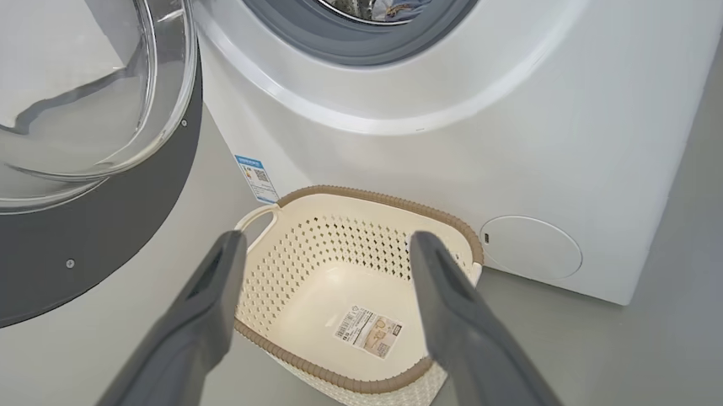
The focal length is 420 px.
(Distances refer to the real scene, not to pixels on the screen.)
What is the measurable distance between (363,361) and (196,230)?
425mm

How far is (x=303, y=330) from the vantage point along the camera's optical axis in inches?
21.38

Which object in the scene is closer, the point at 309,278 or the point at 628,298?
the point at 628,298

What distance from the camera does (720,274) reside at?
19.03 inches

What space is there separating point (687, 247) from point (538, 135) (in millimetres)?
294

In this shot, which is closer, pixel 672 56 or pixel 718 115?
pixel 672 56

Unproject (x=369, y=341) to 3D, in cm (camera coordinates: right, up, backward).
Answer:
(0.9, -16.7, -51.3)

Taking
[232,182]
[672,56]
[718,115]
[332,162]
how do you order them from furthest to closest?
[232,182], [718,115], [332,162], [672,56]

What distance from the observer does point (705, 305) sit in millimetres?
462

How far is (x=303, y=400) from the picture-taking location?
0.484 metres

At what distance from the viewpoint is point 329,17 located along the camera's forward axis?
0.473m

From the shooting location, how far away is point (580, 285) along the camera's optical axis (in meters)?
0.469

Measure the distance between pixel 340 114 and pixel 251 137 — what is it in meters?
0.179

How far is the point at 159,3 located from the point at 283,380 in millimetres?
458

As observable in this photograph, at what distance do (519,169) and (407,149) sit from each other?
0.374ft

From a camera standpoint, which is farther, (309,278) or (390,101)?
(309,278)

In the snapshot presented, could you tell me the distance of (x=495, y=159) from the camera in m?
0.403

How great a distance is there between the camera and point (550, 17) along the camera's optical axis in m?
0.304

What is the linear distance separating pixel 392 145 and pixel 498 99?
133mm

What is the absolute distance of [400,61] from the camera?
403 millimetres

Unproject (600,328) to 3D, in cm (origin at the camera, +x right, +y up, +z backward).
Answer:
(24.9, -13.1, -46.7)

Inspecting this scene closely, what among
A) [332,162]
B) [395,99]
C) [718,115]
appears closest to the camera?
[395,99]

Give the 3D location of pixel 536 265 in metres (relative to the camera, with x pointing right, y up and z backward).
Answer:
(0.191, -0.069, -0.482)
